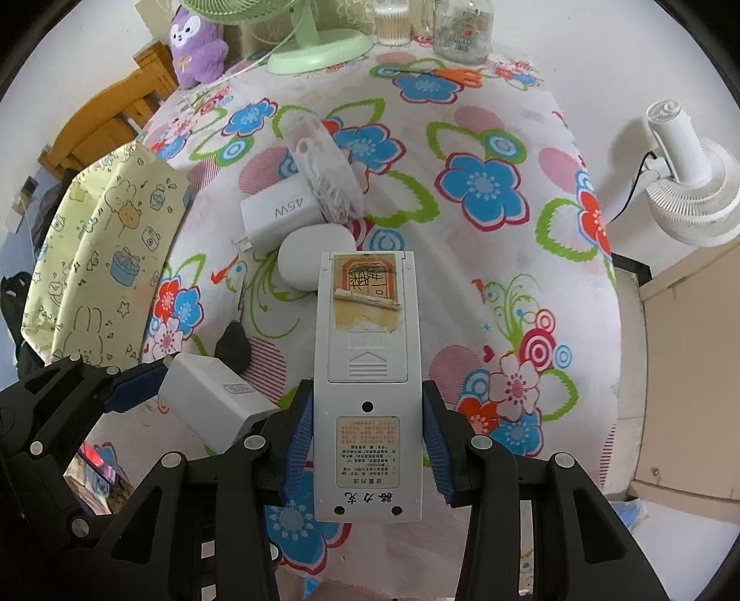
Operator: In a frame centered on the white charger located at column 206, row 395 with image x pointing right, is the x coordinate of the long white remote positive or negative?
Robot: Positive
Operator: Moving from the white charger to the long white remote, does the horizontal pixel coordinate increase?
Robot: Yes
